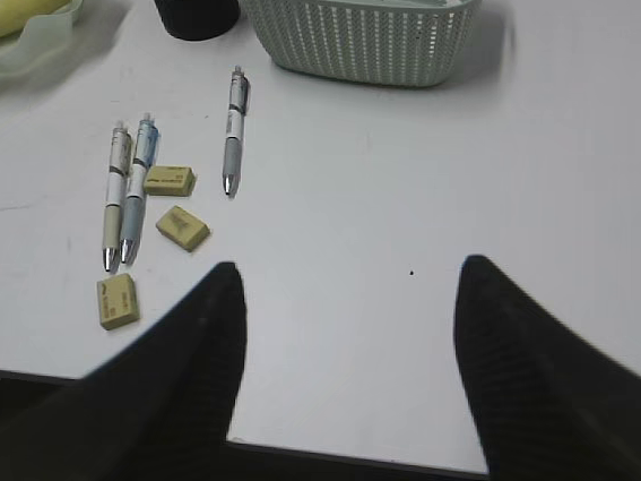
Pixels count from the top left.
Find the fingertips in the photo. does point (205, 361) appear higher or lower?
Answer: Lower.
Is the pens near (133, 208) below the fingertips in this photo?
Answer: No.
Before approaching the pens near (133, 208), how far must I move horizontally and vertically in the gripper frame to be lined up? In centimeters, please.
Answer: Left 15.4 centimeters, down 10.8 centimeters.
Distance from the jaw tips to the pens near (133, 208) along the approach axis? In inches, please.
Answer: About 10.6 inches.
